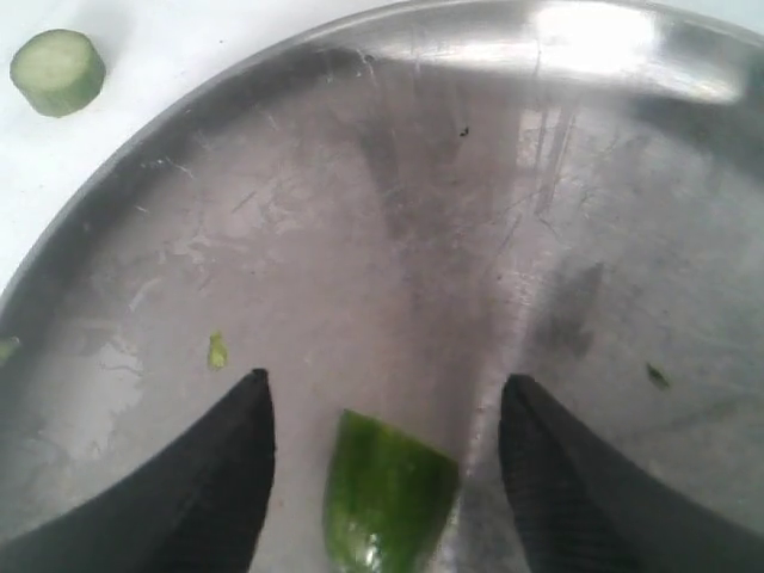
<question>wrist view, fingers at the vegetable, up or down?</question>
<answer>down</answer>
